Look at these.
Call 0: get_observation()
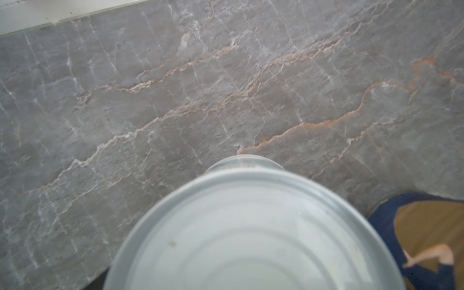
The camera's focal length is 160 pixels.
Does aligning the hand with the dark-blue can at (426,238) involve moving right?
yes

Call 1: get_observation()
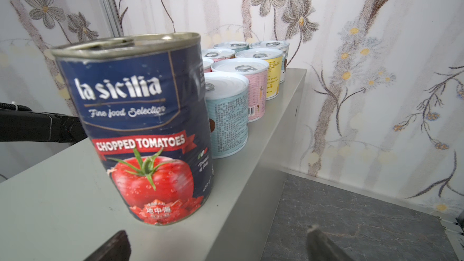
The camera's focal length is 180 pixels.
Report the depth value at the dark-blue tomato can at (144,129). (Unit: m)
Maybe 0.090m.

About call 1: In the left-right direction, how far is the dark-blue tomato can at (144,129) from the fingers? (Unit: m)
Should be 0.036m left.

